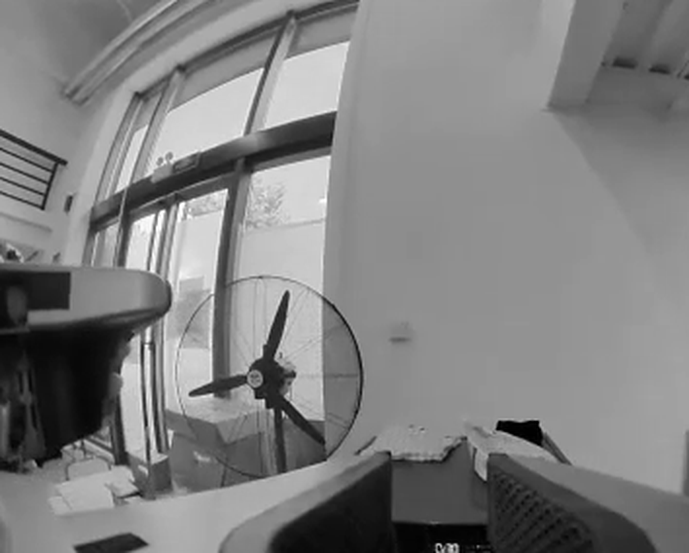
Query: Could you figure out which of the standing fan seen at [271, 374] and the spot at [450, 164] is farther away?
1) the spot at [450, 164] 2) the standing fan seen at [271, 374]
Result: 1)
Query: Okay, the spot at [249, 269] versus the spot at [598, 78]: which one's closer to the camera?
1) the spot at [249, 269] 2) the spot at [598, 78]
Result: 2)
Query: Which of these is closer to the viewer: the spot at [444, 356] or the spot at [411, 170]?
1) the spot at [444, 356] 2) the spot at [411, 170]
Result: 1)
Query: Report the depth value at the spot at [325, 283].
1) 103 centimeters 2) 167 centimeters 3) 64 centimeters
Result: 2)
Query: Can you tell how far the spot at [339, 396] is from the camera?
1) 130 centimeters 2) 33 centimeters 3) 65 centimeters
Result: 1)
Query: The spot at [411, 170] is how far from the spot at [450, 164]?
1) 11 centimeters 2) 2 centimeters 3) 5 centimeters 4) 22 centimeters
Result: 4)
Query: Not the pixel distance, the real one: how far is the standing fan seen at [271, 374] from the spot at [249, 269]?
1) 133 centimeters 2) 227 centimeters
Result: 1)
